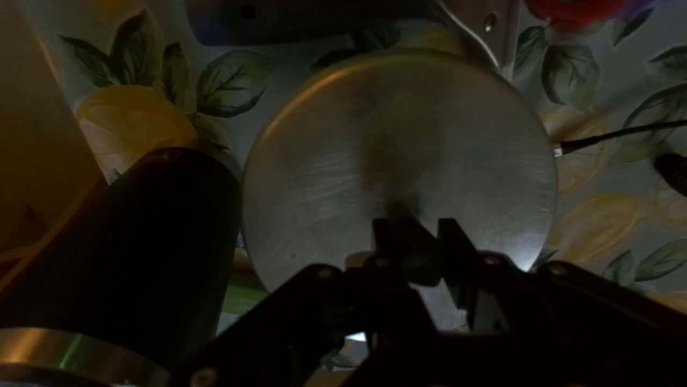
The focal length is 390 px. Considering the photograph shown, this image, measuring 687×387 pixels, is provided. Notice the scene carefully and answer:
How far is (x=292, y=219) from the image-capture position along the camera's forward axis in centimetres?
17.8

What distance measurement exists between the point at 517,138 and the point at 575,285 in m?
0.076

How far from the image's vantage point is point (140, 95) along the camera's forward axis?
0.239 m

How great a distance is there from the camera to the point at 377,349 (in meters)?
0.092

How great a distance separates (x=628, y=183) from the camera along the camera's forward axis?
0.935 feet

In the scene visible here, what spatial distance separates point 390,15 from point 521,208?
11.1 cm

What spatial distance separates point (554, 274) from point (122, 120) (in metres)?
0.252

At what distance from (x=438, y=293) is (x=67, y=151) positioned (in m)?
1.189

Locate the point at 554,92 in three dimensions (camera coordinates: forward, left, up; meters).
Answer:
(0.244, -0.129, 0.064)

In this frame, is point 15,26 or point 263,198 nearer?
point 263,198

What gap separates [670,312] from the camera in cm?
10.1

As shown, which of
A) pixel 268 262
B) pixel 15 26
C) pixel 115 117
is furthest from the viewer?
pixel 15 26

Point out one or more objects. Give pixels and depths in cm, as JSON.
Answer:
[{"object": "dark knob", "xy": [418, 263], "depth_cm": 15.1}]

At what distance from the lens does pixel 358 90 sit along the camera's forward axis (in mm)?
154

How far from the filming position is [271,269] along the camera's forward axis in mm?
188

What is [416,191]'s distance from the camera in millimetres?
176

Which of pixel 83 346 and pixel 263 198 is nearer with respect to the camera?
pixel 83 346

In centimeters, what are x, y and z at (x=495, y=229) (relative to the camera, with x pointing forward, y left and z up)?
(18.7, -7.1, -1.6)
